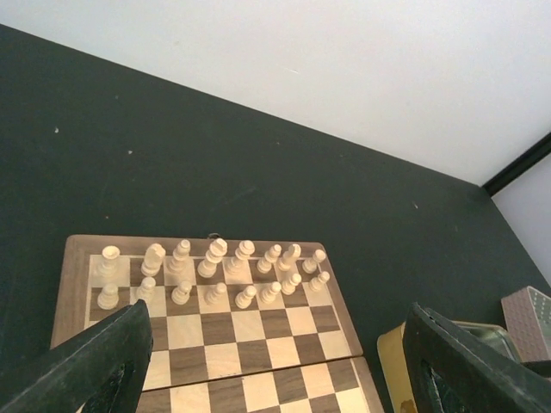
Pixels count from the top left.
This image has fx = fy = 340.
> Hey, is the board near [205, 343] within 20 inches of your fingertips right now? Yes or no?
yes
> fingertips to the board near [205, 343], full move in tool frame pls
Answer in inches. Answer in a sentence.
The TCP reaches the board near [205, 343] after a tool-frame translation of 2.6 inches to the left, 6.6 inches down and 5.7 inches forward.
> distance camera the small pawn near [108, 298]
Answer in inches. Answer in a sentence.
The camera sees the small pawn near [108, 298] at a depth of 10.9 inches.
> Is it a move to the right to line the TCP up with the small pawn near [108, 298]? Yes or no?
no
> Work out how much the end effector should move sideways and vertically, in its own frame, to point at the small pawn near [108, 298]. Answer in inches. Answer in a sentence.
In the gripper's frame, pointing the fingers straight at the small pawn near [108, 298] calls for a shift of 5.6 inches to the left and 4.6 inches down.
